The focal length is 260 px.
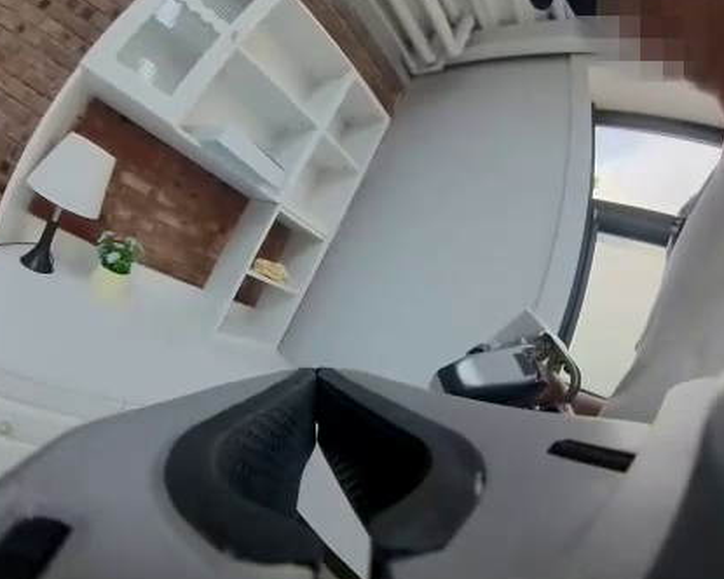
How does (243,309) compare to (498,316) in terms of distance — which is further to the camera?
(243,309)

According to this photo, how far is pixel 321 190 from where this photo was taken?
114.1 cm

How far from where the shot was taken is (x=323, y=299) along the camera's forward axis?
1.41m

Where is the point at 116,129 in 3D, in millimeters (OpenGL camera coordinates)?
(-810, 509, -535)

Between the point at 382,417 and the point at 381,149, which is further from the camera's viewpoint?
the point at 381,149

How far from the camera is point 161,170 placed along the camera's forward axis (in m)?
0.71

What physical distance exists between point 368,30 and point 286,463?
1.93 meters

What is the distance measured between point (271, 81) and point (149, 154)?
1.678 ft

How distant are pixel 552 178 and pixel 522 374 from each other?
1163 mm

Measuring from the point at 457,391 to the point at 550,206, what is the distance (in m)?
1.12

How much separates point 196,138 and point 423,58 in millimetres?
1426

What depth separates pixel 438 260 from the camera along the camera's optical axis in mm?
1152

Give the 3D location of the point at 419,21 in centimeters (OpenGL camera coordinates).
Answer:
(43.2, 158.2, -111.0)

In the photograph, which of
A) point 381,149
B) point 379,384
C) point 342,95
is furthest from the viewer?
point 381,149

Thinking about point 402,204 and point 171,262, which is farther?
point 402,204

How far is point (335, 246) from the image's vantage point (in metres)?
1.47

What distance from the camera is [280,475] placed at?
8.8 centimetres

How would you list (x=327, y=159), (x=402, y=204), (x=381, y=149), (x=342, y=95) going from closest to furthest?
(x=342, y=95) → (x=327, y=159) → (x=402, y=204) → (x=381, y=149)

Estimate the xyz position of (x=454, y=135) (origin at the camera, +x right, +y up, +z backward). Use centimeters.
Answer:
(53.6, 82.1, -127.6)

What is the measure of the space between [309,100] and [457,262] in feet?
3.10

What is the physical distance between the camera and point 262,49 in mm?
726

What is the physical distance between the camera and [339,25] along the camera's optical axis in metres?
0.99

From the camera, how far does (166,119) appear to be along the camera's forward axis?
450 mm
